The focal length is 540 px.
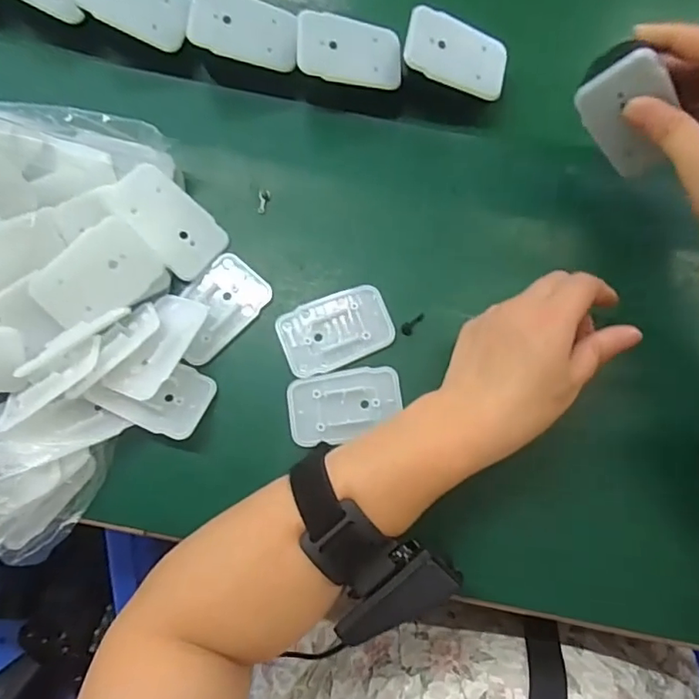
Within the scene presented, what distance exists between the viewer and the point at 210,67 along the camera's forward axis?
0.399 m

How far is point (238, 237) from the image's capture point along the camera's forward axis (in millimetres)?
365

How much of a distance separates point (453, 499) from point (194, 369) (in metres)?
0.232

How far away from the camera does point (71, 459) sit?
320mm

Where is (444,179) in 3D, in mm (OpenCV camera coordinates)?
(64, -112, 369)

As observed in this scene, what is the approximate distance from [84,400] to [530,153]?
0.322 meters

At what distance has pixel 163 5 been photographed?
14.99 inches

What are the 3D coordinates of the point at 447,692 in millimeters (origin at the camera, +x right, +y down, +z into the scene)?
(62, 216, 324)

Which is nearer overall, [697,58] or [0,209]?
[697,58]

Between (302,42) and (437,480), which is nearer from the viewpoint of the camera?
(437,480)

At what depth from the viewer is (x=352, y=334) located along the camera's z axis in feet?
1.143

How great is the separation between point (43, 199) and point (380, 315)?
0.703 ft

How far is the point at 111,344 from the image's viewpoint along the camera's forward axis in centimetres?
32.8

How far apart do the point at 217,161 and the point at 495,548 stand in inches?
13.91

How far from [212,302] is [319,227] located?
0.085 m

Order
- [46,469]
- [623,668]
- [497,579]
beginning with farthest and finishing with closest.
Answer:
1. [497,579]
2. [623,668]
3. [46,469]

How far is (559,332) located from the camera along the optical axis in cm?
27.7

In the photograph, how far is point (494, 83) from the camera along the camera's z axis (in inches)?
14.45

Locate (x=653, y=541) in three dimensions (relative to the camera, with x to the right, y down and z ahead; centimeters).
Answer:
(22.1, 13.9, 37.3)

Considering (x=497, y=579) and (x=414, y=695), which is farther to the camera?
(x=497, y=579)

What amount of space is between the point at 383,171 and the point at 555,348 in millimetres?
175

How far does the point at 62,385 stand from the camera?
316 mm

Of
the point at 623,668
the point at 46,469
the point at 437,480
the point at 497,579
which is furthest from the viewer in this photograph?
the point at 497,579
